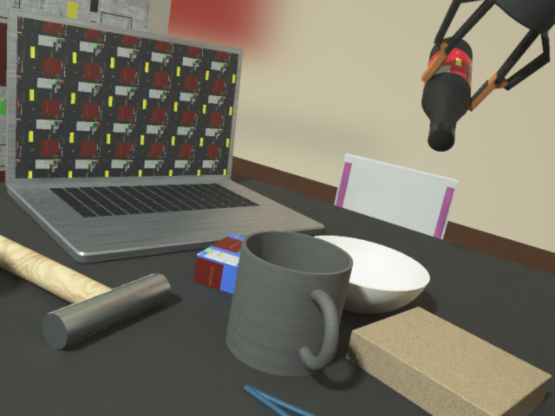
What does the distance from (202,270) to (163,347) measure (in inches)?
4.89

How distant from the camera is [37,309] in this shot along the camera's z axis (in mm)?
434

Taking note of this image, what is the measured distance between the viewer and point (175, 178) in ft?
2.765

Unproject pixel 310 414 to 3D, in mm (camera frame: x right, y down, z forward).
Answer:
(22, 138, 361)

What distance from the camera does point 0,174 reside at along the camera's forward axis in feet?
2.987

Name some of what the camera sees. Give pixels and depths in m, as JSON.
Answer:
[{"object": "laptop", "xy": [127, 139], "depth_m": 0.774}, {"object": "mug", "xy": [288, 302], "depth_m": 0.389}, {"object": "bottle", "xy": [447, 95], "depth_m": 0.657}, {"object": "hammer", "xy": [78, 288], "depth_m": 0.435}]

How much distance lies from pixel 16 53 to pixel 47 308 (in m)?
0.367

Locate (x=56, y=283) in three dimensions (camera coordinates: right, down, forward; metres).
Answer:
(-0.181, 0.062, 0.444)

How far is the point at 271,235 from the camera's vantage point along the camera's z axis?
0.459 metres

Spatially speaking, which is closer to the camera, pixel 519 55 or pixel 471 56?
pixel 519 55

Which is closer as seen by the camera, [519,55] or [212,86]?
[519,55]

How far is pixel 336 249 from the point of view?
449 millimetres

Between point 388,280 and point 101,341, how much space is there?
31.2 centimetres

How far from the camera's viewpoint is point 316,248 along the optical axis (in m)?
0.463

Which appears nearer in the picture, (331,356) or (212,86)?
(331,356)

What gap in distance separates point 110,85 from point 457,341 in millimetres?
551

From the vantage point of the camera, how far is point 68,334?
0.380m

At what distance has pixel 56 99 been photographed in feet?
2.282
